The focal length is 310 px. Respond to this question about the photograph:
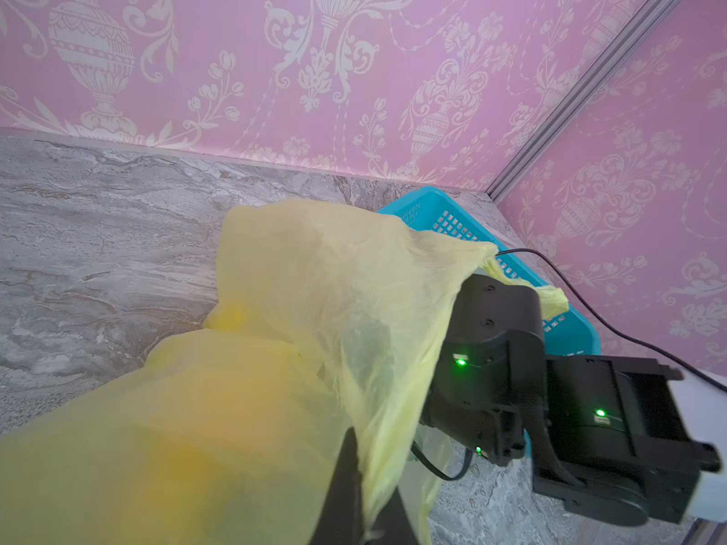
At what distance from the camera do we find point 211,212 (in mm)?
442

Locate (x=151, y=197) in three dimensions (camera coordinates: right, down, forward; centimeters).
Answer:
(-28.8, -9.5, 41.5)

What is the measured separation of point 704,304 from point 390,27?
71.5 centimetres

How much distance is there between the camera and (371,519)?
0.207 feet

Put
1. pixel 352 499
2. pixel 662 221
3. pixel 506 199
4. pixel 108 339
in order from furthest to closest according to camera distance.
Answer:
1. pixel 506 199
2. pixel 662 221
3. pixel 108 339
4. pixel 352 499

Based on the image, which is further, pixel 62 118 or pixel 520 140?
pixel 520 140

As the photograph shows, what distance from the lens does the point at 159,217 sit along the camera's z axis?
1.323 ft

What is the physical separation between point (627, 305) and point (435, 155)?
51.5cm

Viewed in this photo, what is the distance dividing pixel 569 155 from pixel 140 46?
0.860 m

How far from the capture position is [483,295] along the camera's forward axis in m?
0.184

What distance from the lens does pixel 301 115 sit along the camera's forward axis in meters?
0.530

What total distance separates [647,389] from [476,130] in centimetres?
63.8

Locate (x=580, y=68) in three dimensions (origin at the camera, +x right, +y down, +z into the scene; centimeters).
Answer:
(47.5, -41.8, 66.1)

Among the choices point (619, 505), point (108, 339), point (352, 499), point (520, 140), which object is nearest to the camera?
point (352, 499)

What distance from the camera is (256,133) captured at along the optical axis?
1.737 feet

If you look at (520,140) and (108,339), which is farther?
(520,140)

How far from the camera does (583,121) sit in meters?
0.706

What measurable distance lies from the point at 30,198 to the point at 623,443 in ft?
1.905

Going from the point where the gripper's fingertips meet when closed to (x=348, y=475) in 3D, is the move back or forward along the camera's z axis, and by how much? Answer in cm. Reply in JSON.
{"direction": "back", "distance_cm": 2.1}

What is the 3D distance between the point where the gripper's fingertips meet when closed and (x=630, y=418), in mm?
176

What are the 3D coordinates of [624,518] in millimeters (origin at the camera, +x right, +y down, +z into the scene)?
(141, 124, 166)

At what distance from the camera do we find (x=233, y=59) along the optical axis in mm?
433

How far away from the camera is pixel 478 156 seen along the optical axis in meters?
0.767

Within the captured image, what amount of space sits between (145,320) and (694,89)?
0.941 m

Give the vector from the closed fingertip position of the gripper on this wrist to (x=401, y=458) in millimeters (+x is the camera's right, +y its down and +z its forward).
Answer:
(10, -5, -16)

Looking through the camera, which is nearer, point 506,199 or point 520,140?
point 520,140

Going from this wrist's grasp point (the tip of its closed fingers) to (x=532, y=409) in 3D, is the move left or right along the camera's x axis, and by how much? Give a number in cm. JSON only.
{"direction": "right", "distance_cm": 9.7}
